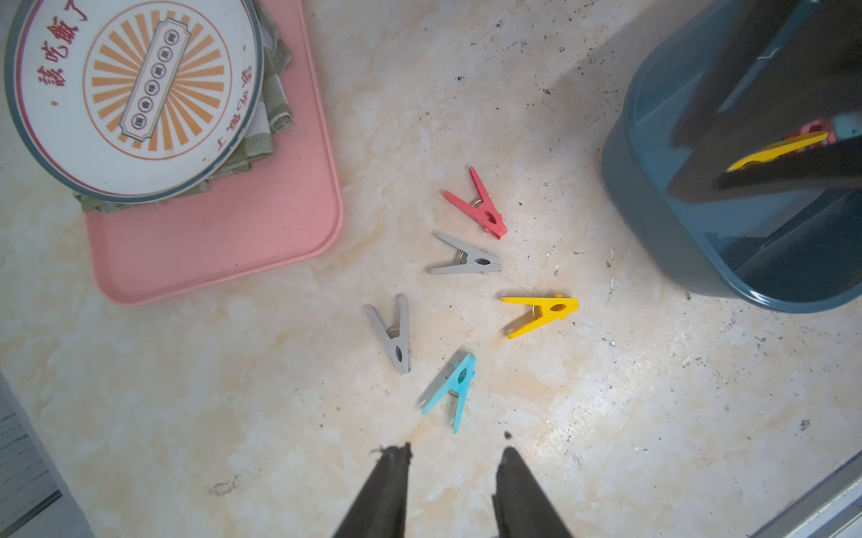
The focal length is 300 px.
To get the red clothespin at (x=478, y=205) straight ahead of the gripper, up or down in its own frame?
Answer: Up
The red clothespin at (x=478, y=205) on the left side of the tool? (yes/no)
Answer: No
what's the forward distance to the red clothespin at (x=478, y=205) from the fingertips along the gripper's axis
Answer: 6.8 inches
